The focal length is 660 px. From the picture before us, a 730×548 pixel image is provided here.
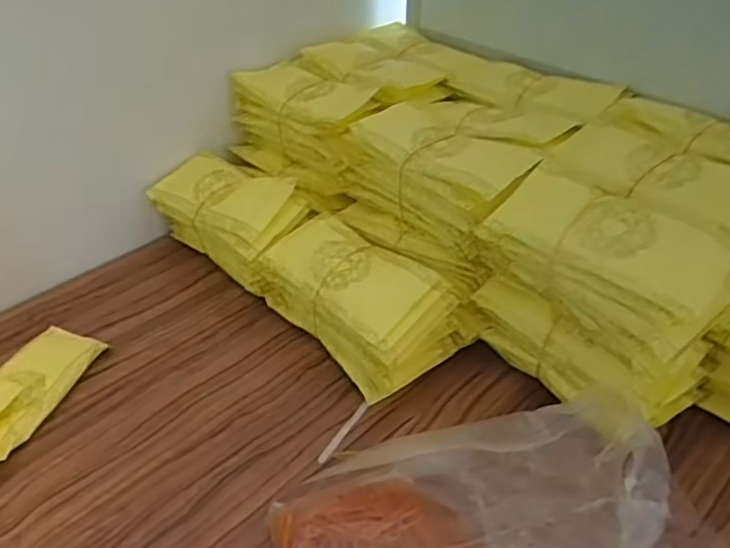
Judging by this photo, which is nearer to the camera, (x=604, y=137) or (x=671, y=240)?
(x=671, y=240)

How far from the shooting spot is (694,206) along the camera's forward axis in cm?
50.4

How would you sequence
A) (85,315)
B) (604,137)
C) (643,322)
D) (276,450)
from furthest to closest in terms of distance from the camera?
(85,315)
(604,137)
(276,450)
(643,322)

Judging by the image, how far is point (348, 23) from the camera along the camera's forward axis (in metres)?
0.877

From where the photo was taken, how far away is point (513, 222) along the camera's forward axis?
1.737 ft

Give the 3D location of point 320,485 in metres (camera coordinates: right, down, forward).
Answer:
(-0.034, 0.162, 0.502)

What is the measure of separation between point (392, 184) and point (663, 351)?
11.08 inches

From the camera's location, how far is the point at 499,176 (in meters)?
0.558

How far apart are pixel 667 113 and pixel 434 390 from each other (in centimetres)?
33.4

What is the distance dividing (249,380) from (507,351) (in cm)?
23.6

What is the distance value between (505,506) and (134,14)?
80.2 centimetres

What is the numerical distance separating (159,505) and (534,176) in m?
0.397

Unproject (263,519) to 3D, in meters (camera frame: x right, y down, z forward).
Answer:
(-0.076, 0.183, 0.488)

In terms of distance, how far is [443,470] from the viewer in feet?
1.554

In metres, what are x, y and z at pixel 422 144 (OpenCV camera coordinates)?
(0.054, -0.121, 0.613)

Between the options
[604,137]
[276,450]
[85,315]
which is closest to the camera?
[276,450]

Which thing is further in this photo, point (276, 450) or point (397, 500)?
point (276, 450)

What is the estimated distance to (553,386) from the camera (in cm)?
56.4

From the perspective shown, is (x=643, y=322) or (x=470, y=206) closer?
(x=643, y=322)

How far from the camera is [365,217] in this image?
2.201 feet

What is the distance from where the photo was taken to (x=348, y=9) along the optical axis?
87.3 centimetres

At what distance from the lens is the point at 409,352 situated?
0.560m

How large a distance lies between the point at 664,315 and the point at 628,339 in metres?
0.033
